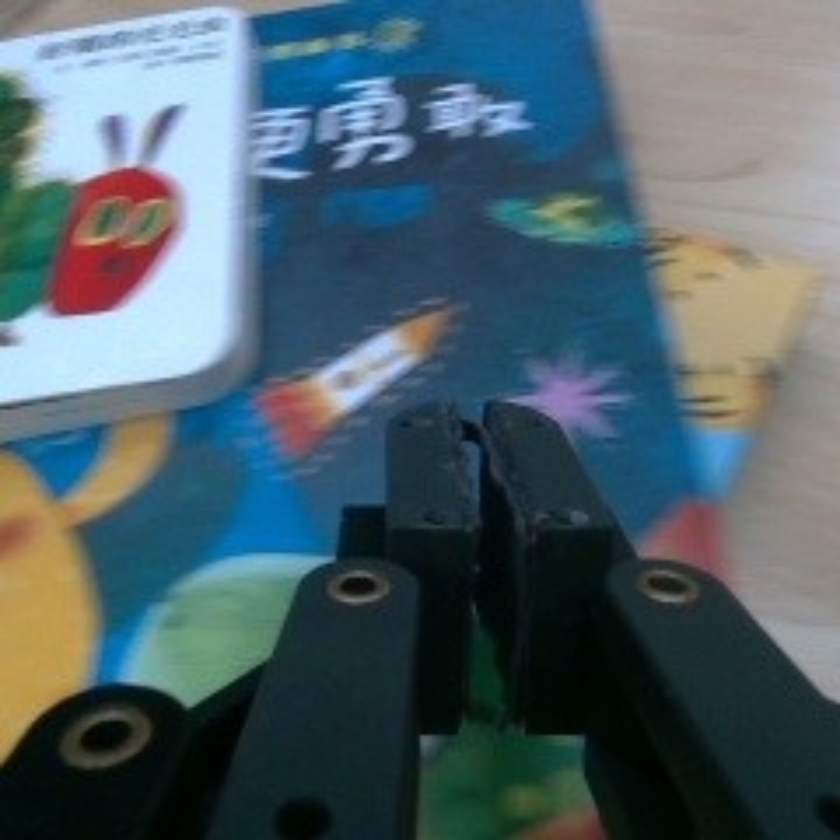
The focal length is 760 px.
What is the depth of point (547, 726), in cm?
7.7
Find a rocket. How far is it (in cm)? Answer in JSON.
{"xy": [306, 404], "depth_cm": 14.5}
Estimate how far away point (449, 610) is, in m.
0.073
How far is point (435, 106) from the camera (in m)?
0.188
